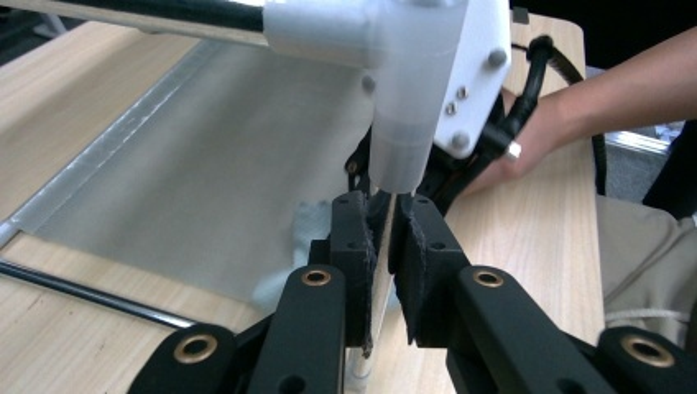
How far from the camera would you say the white plastic corner joint seen at 401,97 is? Use a full sentence.
Measured from the camera, the white plastic corner joint seen at 401,97 is 67 millimeters away.

I'd like to know which is nearer the camera: the spot at pixel 543,123 or the spot at pixel 610,148. Use a full sentence.
Of the spot at pixel 543,123 and the spot at pixel 610,148, the one in front from the camera's view is the spot at pixel 543,123.

For this image, determine the depth of the spot at pixel 272,99. Use a full sentence.
Seen from the camera, the spot at pixel 272,99 lies at a depth of 361 millimeters.

Depth comparison between the spot at pixel 383,150 and the spot at pixel 204,278: which is farther? Use a full sentence.
From the camera's viewpoint, the farther of the spot at pixel 383,150 and the spot at pixel 204,278 is the spot at pixel 204,278.

distance camera the spot at pixel 7,128
Use a full sentence.
The z-distance from the camera to the spot at pixel 7,128 is 324 millimeters.

Checking: how far is the spot at pixel 434,245 from my camera right now? Use a full sentence.
The distance between the lens and the spot at pixel 434,245 is 80 millimeters.

Checking: how far is the white plastic corner joint seen at 401,97 from the spot at pixel 434,245? Use a full sentence.
The 3D distance between the white plastic corner joint seen at 401,97 and the spot at pixel 434,245 comes to 34 millimeters.

